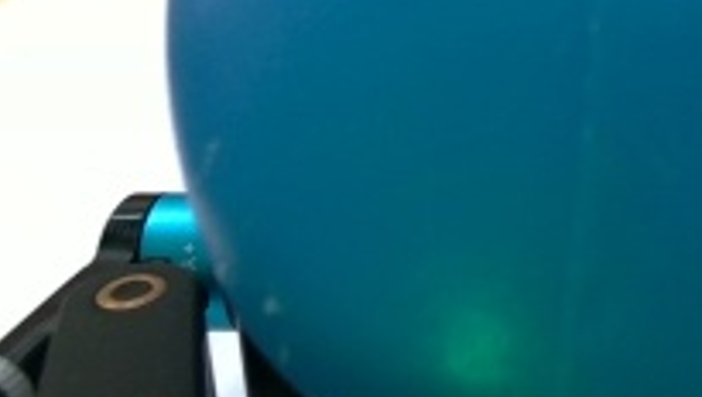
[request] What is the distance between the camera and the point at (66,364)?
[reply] Approximately 6.9 centimetres.
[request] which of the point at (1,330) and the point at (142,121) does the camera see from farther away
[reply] The point at (142,121) is more distant.
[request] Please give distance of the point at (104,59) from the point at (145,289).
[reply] Around 26.2 centimetres, point to point.
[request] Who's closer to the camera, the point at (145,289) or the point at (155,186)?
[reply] The point at (145,289) is closer to the camera.
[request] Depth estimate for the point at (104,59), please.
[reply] The depth is 32.1 centimetres.
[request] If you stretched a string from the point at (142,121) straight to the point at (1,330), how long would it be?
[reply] It's about 9.3 centimetres.
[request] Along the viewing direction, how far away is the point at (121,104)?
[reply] The depth is 29.8 centimetres.
